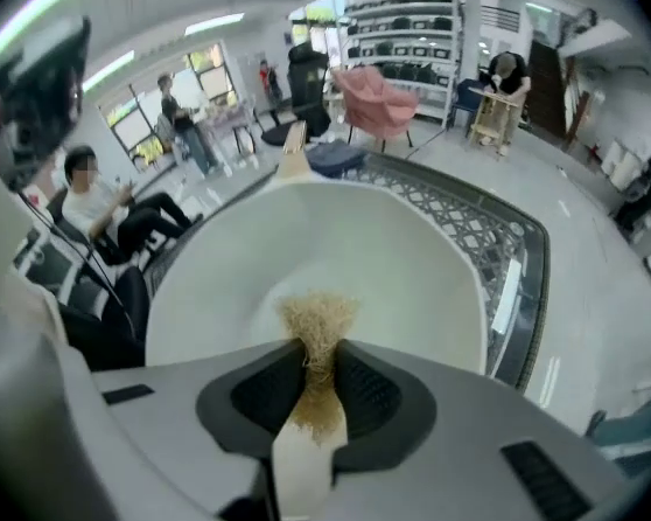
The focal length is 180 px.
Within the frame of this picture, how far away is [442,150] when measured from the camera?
162.3 cm

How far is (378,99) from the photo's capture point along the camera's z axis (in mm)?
1115

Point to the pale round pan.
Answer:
(406,250)

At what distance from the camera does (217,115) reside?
155.4 cm

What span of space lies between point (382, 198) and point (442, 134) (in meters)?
2.87

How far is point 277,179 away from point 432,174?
0.33m

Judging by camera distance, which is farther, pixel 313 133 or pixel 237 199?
pixel 313 133

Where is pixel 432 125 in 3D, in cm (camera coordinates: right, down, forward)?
(168.2, -209.6, 209.9)

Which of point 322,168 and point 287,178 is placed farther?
point 322,168

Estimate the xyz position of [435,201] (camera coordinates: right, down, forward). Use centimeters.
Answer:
(21.9, -11.6, 30.8)

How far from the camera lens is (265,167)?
2.11 meters

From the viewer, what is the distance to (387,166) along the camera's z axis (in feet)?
1.24

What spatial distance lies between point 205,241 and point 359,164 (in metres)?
0.38

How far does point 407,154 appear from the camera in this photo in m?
1.62

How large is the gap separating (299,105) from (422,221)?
1847mm

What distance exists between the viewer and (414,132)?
6.416 feet

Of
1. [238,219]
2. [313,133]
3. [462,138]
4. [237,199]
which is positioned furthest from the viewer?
[462,138]

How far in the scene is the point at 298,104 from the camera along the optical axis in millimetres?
1304
